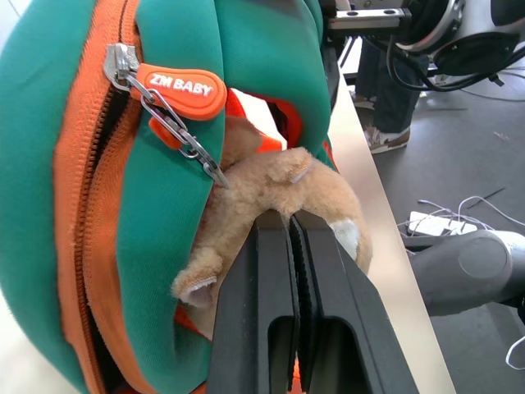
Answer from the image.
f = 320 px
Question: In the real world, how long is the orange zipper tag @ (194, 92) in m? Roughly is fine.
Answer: 0.02

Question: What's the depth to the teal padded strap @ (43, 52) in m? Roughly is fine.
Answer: 0.09

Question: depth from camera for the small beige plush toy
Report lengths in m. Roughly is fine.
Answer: 0.10

